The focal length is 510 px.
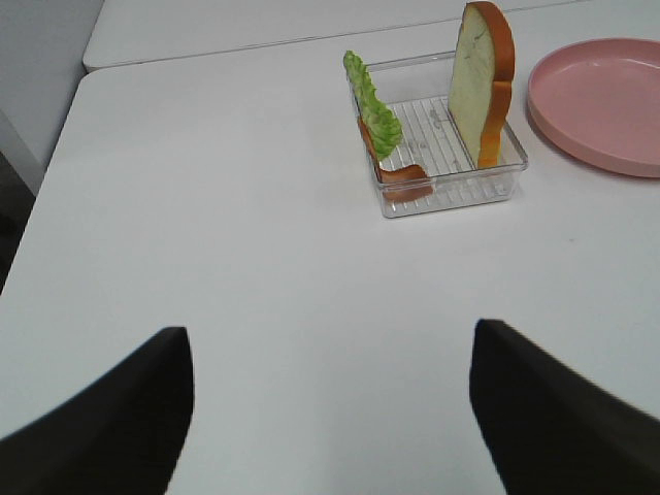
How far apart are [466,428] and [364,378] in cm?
7.7

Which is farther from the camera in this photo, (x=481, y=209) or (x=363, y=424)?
(x=481, y=209)

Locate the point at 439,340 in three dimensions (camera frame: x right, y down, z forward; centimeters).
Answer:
(8.6, 8.9, 39.2)

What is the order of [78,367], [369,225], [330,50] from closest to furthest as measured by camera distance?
[78,367]
[369,225]
[330,50]

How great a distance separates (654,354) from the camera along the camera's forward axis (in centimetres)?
37.2

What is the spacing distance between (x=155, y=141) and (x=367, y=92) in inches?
10.02

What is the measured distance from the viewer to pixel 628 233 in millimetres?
444

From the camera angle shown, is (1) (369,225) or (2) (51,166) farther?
(2) (51,166)

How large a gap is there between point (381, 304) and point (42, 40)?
0.51 m

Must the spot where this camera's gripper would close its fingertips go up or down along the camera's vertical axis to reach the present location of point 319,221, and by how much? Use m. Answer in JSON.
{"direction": "up", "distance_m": 0.035}

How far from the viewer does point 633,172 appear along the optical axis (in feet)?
1.55

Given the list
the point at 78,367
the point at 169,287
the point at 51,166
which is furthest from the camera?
the point at 51,166

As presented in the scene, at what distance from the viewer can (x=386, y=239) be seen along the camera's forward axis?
0.46 meters

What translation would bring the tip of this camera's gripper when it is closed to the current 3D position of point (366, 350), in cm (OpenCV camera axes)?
(3.0, 6.5, 27.1)

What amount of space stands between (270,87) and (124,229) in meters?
0.26

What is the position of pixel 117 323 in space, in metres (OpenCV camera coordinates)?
(-0.175, 0.082, 0.426)

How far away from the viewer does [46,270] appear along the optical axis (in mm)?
470

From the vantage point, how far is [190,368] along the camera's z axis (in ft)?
0.39

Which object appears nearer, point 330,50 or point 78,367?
point 78,367

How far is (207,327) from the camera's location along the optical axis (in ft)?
1.36

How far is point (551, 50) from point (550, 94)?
0.345ft

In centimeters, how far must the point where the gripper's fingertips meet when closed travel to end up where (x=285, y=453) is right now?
25.9

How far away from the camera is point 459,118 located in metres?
0.54

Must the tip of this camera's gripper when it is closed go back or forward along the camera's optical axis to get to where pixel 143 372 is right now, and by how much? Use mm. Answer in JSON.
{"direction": "back", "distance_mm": 27}

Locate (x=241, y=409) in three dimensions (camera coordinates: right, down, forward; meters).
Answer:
(-0.062, 0.133, 0.369)

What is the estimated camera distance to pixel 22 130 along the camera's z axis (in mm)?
547

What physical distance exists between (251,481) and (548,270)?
0.925 ft
